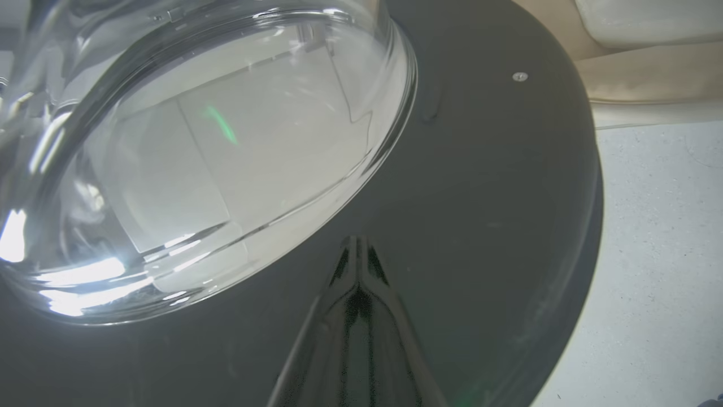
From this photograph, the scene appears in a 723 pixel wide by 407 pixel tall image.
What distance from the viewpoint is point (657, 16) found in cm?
23.0

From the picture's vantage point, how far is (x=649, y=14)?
234mm

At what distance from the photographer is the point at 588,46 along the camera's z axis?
286mm

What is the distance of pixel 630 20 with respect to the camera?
9.73 inches

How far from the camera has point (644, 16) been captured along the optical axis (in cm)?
23.8
